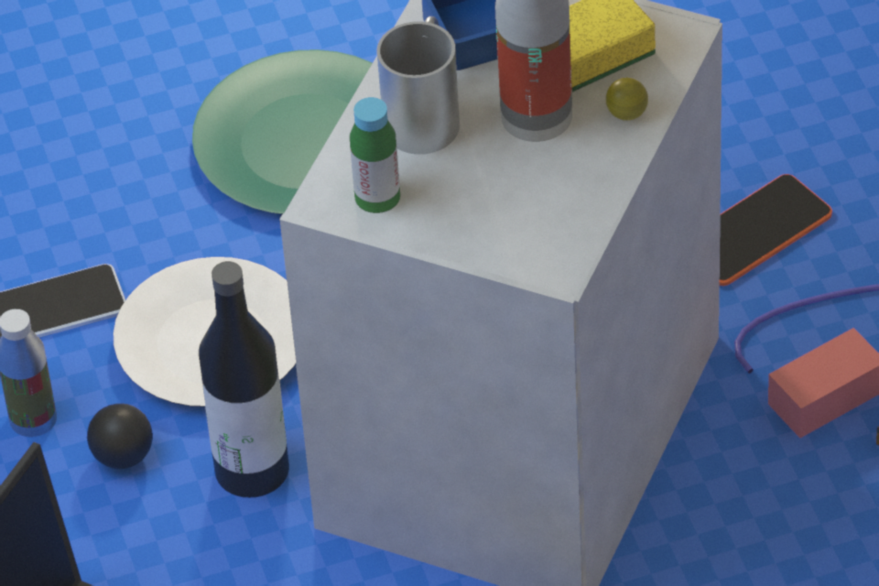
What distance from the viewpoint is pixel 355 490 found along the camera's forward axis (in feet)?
12.952

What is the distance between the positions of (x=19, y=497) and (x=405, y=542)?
39.9cm

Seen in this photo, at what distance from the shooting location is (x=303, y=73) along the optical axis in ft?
14.522

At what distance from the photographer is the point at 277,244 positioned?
4.279 meters

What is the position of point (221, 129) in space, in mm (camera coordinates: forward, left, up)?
(4377, 237, 178)

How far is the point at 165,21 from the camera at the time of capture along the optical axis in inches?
177.39

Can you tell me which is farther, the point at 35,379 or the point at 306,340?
the point at 35,379

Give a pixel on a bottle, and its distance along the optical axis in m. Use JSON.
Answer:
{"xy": [374, 157], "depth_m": 3.622}

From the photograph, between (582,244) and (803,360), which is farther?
(803,360)

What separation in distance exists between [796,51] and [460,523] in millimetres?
801

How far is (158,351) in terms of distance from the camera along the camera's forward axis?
418.3cm

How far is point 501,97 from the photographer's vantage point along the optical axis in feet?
12.193

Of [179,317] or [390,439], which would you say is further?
[179,317]

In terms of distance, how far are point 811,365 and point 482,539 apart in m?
0.404

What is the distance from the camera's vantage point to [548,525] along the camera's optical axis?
3.861 meters

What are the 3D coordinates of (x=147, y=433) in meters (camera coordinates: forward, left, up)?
(4.057, 0.294, -0.142)

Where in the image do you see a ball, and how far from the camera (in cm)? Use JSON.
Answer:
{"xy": [119, 436], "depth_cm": 403.9}

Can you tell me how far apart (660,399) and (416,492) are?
27.2cm

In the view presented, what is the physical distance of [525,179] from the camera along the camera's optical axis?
3698 mm
